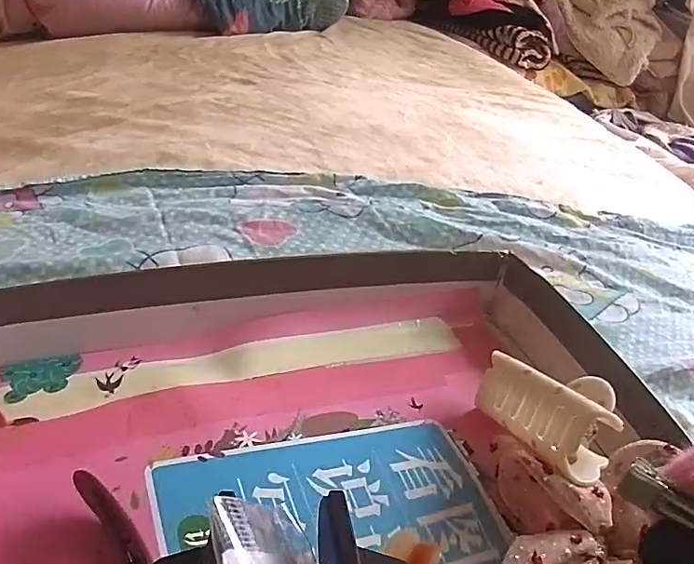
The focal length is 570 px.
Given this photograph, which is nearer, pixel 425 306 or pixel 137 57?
pixel 425 306

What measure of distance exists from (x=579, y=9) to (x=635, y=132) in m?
0.424

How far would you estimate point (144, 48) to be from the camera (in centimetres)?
83.9

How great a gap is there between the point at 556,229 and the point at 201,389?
319 millimetres

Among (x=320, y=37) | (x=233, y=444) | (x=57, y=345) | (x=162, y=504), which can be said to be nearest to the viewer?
(x=162, y=504)

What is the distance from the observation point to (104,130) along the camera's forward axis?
0.471 m

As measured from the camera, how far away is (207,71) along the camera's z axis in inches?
28.39

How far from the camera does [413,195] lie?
43.1 cm

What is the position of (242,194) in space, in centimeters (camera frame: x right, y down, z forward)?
(-7.0, -6.2, 38.9)

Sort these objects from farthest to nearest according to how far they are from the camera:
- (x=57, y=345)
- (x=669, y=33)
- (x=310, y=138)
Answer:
(x=669, y=33)
(x=310, y=138)
(x=57, y=345)

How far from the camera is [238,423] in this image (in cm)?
21.6

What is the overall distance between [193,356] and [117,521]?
0.359 feet

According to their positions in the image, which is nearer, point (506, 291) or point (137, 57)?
point (506, 291)

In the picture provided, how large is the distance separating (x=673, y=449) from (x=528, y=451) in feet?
0.211

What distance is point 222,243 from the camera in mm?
335

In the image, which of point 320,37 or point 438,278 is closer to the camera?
point 438,278

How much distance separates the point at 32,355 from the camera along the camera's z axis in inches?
8.82

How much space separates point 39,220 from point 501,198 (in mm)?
348

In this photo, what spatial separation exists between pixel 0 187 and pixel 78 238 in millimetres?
107

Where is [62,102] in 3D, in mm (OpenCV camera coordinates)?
(-297, -205, 547)

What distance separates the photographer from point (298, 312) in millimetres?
272

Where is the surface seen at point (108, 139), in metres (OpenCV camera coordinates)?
(-0.198, -0.128, 0.451)

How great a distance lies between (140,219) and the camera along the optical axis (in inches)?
13.31
